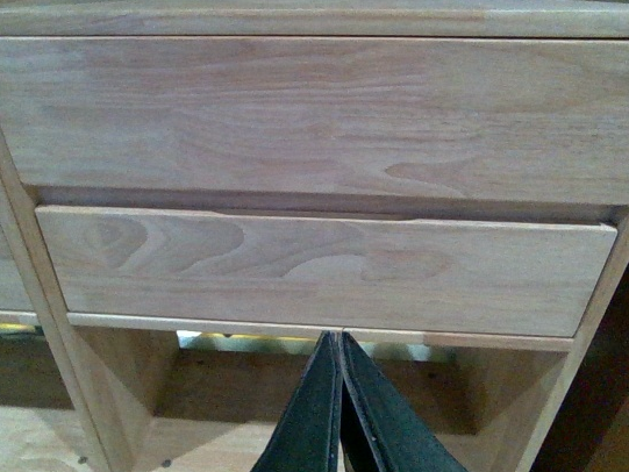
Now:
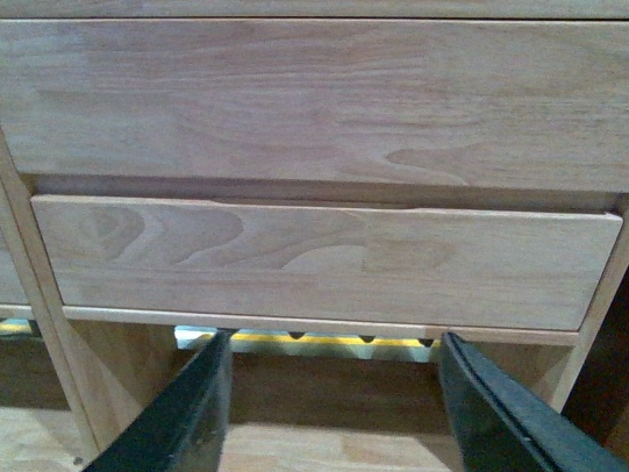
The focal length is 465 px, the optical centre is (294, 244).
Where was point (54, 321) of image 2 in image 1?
[59, 327]
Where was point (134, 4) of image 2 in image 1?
[136, 22]
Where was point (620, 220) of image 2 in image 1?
[614, 231]
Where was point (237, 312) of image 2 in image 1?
[239, 318]
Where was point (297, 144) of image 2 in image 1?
[297, 158]
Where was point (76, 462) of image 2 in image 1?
[80, 461]
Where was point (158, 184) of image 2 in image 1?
[160, 195]
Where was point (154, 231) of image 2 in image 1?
[156, 241]
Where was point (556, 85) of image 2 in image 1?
[552, 101]
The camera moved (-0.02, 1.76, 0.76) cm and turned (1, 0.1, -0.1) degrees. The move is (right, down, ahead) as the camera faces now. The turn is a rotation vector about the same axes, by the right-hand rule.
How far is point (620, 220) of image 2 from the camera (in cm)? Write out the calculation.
In image 1: (614, 231)
Lens distortion: small
Corrected for the turn = (614, 231) rotated by (-1, -0.1, 0.1) degrees = (613, 240)
Parallax in y = 240 - 220 = 20 px
Pixels from centre = 240 - 244 = -4 px
Depth = (focal length · move down - pixels from centre · move ahead) / parallax = (465 · 1.76 - (-4) · 0.76) / 20 = (818.4 - (-3.04)) / 20 = 821.44 / 20 = 41.1 cm
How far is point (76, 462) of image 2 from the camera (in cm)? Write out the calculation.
In image 1: (80, 461)
Lens distortion: small
Corrected for the turn = (80, 461) rotated by (-1, -0.1, 0.1) degrees = (77, 471)
Parallax in y = 471 - 462 = 9 px, too small to triangulate
Estimated depth ≈ 69.0 cm
